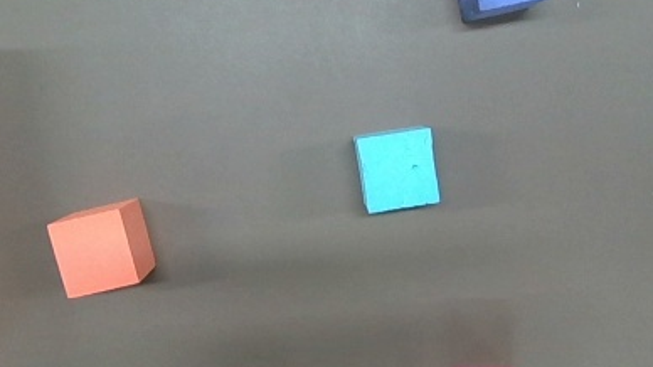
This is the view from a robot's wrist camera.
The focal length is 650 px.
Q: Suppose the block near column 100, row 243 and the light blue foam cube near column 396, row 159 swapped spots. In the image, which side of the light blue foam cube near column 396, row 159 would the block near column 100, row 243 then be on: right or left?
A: right
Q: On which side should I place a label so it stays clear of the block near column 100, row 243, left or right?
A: right
